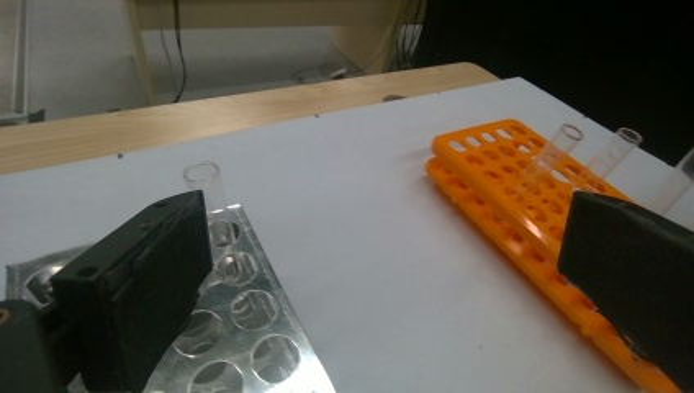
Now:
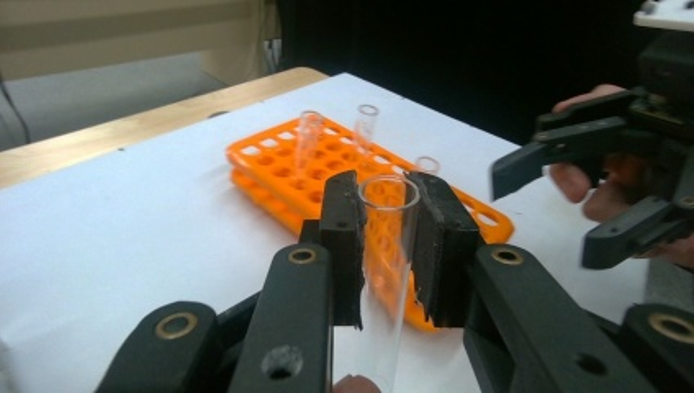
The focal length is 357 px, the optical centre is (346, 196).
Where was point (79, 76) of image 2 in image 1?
[226, 32]
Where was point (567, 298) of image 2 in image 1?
on the gripper
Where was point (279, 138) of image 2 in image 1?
[483, 138]
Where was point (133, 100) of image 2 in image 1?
[267, 62]
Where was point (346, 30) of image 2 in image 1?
[495, 26]
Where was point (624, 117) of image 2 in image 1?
out of view
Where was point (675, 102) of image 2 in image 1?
out of view
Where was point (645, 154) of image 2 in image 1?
out of view
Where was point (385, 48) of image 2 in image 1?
[536, 52]
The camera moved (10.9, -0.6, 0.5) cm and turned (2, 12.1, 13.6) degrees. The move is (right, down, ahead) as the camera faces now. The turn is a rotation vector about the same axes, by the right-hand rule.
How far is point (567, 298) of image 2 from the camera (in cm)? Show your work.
Match in image 1: it moves with the camera, so can't triangulate
Depth ≈ 6.0 cm
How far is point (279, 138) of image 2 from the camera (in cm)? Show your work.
Match in image 1: (483, 138)
Lens distortion: small
Without the rotation = (483, 138) rotated by (-2, -12.1, -13.6) degrees = (387, 133)
Parallax in x = 387 − 279 = 108 px
Pixels from centre = 387 − 346 = 41 px
Depth = (focal length × move right − pixels from centre × move ahead) / parallax = (357 × 10.9 − 41 × 0.5) / 108 = (3891.3 − 20.5) / 108 = 3870.8 / 108 = 35.8 cm
